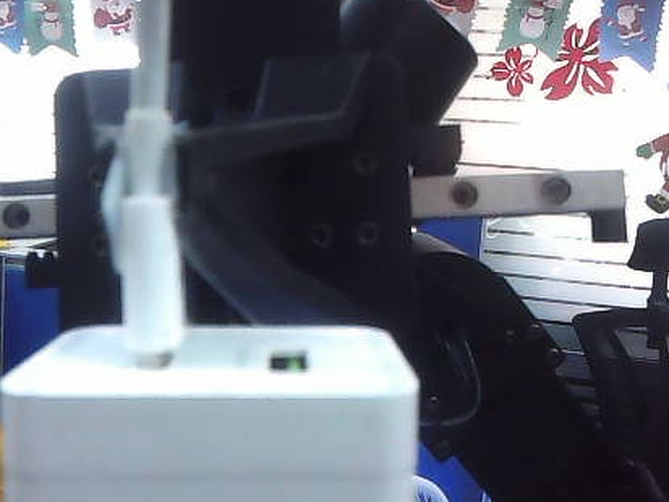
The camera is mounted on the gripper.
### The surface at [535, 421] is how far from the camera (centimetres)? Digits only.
27.3

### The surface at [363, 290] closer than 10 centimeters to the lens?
nope

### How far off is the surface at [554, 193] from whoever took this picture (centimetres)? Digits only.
19.7

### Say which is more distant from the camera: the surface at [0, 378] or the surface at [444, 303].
surface at [0, 378]

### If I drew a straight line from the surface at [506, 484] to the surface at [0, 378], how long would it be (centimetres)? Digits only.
79.1

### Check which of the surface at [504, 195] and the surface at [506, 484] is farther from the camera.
surface at [506, 484]

